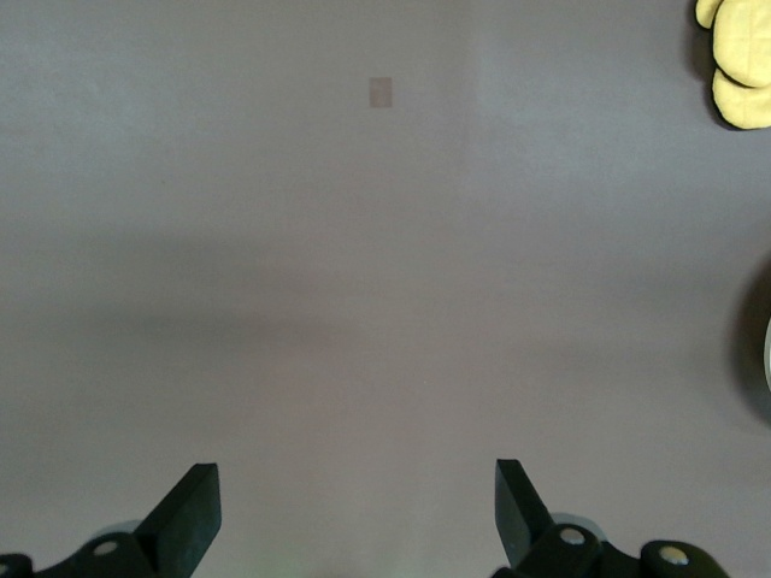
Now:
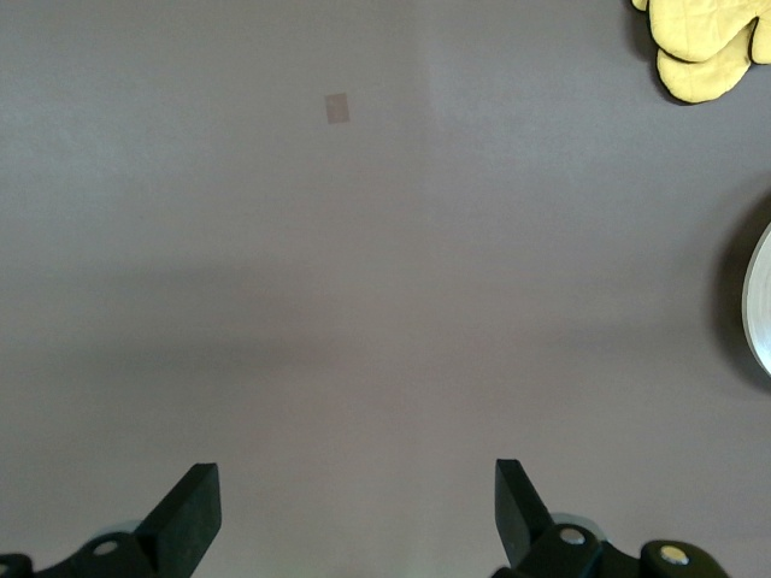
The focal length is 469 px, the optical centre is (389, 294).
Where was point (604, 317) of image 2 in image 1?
[623, 336]
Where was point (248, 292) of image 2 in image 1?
[266, 272]
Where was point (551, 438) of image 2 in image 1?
[555, 452]
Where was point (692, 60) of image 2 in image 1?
[749, 85]
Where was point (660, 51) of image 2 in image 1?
[718, 71]
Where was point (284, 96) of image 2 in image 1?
[327, 74]
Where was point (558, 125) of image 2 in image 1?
[603, 136]
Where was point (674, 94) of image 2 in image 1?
[725, 118]
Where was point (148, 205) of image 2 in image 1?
[172, 171]
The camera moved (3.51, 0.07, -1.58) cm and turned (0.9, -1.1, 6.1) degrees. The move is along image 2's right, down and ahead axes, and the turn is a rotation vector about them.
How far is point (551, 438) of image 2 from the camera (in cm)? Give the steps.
In image 1: (555, 452)
Lens distortion: small
Corrected for the turn = (555, 452) rotated by (-0.9, 1.1, -6.1) degrees = (583, 442)
Shift in x = 583 - 551 = 32 px
Pixels from centre = 583 - 389 = 194 px
Depth = (focal length * move right - pixels from centre * move ahead) / shift = (469 * 3.51 - 194 * (-1.58)) / 32 = (1646.19 - (-306.52)) / 32 = 1952.71 / 32 = 61.0 cm
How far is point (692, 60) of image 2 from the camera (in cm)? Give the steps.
In image 1: (749, 85)
Lens distortion: small
Corrected for the turn = (749, 85) rotated by (-0.9, 1.1, -6.1) degrees = (737, 53)
Shift in x = 737 - 692 = 45 px
Pixels from centre = 737 - 389 = 348 px
Depth = (focal length * move right - pixels from centre * move ahead) / shift = (469 * 3.51 - 348 * (-1.58)) / 45 = (1646.19 - (-549.84)) / 45 = 2196.03 / 45 = 48.8 cm
